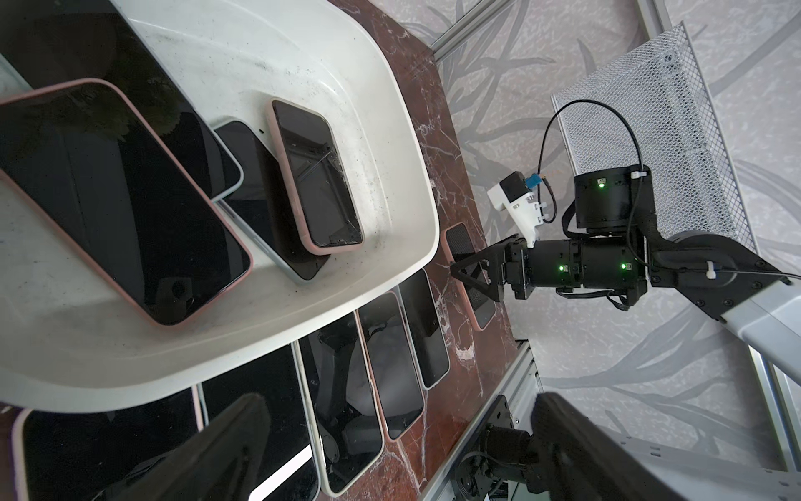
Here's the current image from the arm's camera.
**Question:** How far sideways must you move the gripper to be aligned with the pink-cased phone at (90, 80)? Round it. Reply in plain English.
**Answer:** The arm's lateral step to align the jaws with the pink-cased phone at (90, 80) is 8 inches left.

**Question:** What is the projected distance from the fingertips to the pink-cased phone at (90, 80) along the approach direction? Round it. Reply in plain English.
**Answer:** Looking down the gripper's axis, the fingertips are behind the pink-cased phone at (90, 80) by 6 inches.

**Question:** To center the gripper's aim on the pink-cased phone at (90, 80), which vertical direction in the camera picture? Reply in plain English.
**Answer:** For pointing at the pink-cased phone at (90, 80), the required shift in the wrist image is up.

